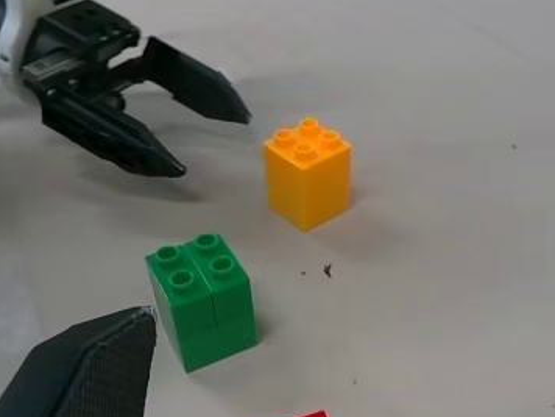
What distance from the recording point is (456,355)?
0.745ft

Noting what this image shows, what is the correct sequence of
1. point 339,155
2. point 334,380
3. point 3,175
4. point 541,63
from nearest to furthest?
point 334,380 < point 339,155 < point 3,175 < point 541,63

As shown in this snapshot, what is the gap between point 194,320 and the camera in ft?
0.72

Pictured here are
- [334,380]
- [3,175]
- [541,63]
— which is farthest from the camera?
[541,63]

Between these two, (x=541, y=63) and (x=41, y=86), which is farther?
(x=541, y=63)

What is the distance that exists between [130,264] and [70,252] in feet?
0.10

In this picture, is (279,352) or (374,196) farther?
(374,196)

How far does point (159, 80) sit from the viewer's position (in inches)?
14.62

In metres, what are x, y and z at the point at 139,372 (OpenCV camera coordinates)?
(-0.019, 0.023, 0.087)

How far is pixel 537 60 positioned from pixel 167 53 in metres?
0.26

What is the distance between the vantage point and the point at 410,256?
0.28 meters

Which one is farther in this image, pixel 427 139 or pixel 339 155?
pixel 427 139

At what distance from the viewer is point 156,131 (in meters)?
0.38

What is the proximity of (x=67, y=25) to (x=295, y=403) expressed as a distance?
221 millimetres

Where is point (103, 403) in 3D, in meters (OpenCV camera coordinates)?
(-0.021, 0.024, 0.075)

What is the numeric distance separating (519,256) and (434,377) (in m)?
0.08

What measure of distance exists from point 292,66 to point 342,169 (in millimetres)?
174

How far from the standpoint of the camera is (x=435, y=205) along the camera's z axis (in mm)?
305

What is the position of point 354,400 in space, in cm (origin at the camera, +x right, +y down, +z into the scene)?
(2.8, 6.8, 21.5)

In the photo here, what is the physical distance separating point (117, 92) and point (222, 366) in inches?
7.57

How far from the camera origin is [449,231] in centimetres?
28.8

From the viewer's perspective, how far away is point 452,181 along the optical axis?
321 mm

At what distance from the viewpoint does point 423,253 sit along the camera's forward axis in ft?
0.91
